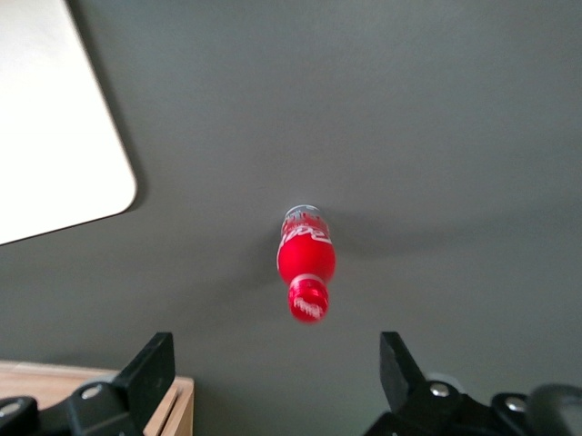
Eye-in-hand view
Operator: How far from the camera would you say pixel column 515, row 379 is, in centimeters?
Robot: 45.7
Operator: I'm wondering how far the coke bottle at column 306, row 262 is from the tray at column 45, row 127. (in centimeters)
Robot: 32.8
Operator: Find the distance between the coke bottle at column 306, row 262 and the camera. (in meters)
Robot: 0.252
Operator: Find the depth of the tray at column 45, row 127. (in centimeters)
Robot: 37.3
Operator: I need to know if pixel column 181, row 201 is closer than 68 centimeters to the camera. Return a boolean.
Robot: True
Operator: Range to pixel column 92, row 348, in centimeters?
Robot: 44.3
